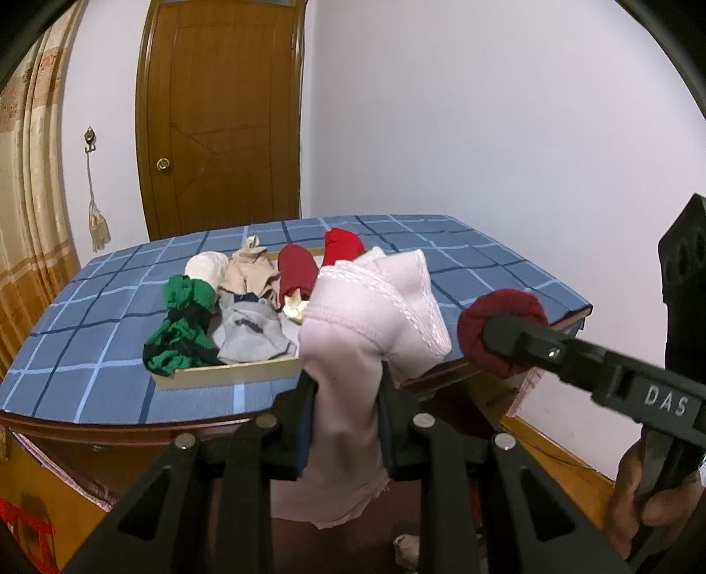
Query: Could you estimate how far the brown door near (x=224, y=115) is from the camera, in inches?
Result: 39.8 inches, roughly.
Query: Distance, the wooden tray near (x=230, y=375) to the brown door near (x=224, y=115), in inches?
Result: Approximately 53.6 inches.
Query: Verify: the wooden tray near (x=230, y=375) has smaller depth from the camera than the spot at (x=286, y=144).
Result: Yes.
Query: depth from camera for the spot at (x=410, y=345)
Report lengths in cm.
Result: Approximately 11.5 centimeters.
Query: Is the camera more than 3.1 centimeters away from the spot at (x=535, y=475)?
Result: Yes.
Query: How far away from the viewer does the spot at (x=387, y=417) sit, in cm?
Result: The camera is 8.2 centimeters from the spot at (x=387, y=417).
